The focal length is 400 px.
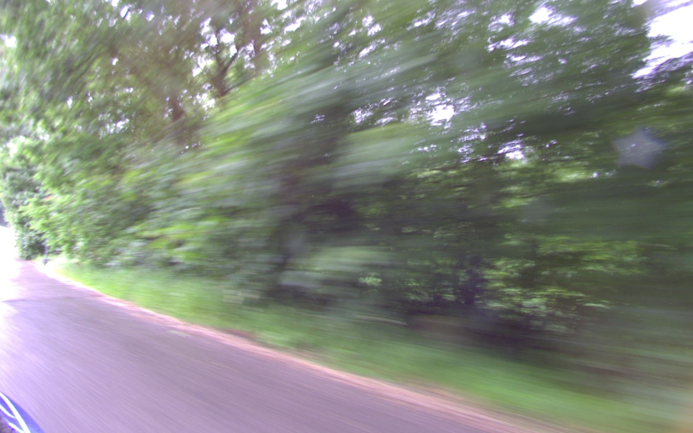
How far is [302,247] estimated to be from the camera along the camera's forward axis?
6.04m

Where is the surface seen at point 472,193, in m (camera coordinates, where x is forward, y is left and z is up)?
(7.94, -2.47, 0.45)

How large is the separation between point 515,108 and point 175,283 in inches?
320

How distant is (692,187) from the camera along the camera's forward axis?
9.07 metres

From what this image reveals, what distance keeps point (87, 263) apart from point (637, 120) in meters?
15.0

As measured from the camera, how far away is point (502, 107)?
9.82 ft

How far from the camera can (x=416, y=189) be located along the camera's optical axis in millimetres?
5367

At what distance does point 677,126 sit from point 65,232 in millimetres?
13951

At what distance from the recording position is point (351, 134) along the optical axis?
4.18 metres

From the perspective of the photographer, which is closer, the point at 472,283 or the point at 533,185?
the point at 472,283

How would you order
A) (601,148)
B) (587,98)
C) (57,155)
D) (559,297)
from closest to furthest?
(587,98)
(601,148)
(559,297)
(57,155)

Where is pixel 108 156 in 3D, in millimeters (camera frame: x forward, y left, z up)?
(11528, 6971, 1708)

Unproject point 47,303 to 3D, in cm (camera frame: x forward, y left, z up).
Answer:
(871, 667, -188)

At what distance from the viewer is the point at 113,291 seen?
977cm

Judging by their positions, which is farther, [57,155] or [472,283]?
[57,155]

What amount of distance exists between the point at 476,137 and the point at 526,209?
248 inches

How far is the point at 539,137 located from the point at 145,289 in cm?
891

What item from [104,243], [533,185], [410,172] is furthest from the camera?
[104,243]

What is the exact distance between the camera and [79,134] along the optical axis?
44.8 ft

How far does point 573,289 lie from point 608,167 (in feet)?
18.2

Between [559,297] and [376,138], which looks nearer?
[376,138]

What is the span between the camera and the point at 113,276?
36.7 feet

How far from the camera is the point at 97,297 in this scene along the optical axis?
9643 mm
